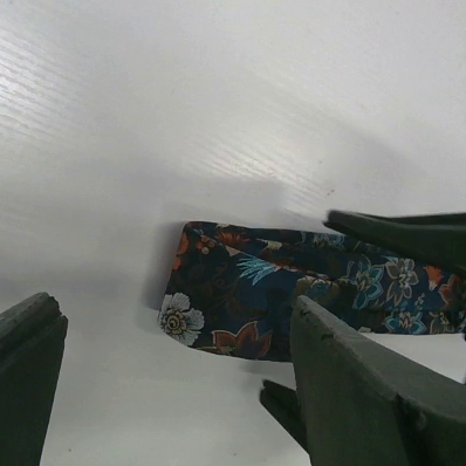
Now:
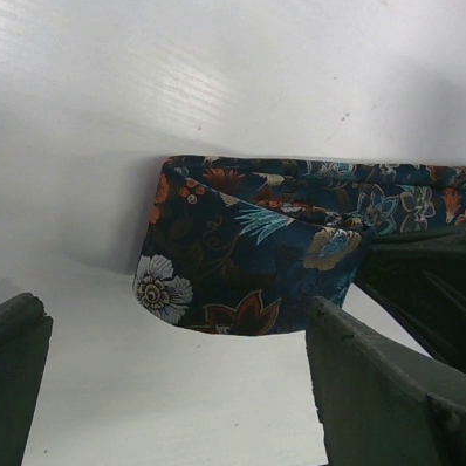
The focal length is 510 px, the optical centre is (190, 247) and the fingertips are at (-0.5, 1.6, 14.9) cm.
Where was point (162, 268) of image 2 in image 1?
[181, 303]
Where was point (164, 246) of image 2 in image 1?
[183, 285]
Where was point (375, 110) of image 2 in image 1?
[357, 188]
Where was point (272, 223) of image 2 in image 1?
[264, 269]
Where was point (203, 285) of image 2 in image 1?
[212, 315]
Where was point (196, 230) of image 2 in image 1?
[207, 273]
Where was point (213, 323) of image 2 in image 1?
[219, 346]
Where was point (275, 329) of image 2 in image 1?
[269, 357]
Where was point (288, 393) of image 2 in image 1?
[284, 432]
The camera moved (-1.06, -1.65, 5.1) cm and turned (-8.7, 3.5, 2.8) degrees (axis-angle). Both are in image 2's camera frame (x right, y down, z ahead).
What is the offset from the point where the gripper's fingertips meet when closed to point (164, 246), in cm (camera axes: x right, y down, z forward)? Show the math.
In image 1: (183, 285)
Lens distortion: small
Corrected for the turn = (183, 285) rotated by (8.7, -3.5, -2.8) degrees = (152, 208)
Parallax in y = 208 - 246 = -38 px
Pixels from centre = 208 - 247 = -39 px
Depth = (focal length * move down - pixels from centre * move ahead) / parallax = (510 * (-1.65) - (-39) * 5.1) / (-38) = (-841.5 - (-198.9)) / (-38) = -642.6 / (-38) = 16.9 cm
Right of the camera = (x - centre x) * depth / focal length = (164 - 190) * 16.9 / 510 = -0.9 cm
Down from the camera = (y - centre y) * depth / focal length = (246 - 247) * 16.9 / 510 = 0.0 cm
Offset = (right, down, depth) - fingertips = (-0.9, 0.0, 16.9) - (-0.5, 1.6, 14.9) = (-0.4, -1.6, 2.0) cm
Between the fingers? no
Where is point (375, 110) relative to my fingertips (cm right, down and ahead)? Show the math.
In image 1: (357, 188)
Lens distortion: small
Corrected for the turn = (357, 188) rotated by (8.7, -3.5, -2.8) degrees = (323, 102)
Parallax in x = 323 - 375 = -52 px
Pixels from centre = 323 - 190 = 133 px
Depth = (focal length * move right - pixels from centre * move ahead) / parallax = (510 * (-1.06) - 133 * 5.1) / (-52) = (-540.6 - 678.3) / (-52) = -1218.9 / (-52) = 23.4 cm
Right of the camera = (x - centre x) * depth / focal length = (375 - 190) * 23.4 / 510 = 8.5 cm
Down from the camera = (y - centre y) * depth / focal length = (110 - 247) * 23.4 / 510 = -6.3 cm
Offset = (right, down, depth) - fingertips = (8.5, -6.3, 23.4) - (-0.5, 1.6, 14.9) = (9.0, -7.9, 8.5) cm
Between the fingers? no
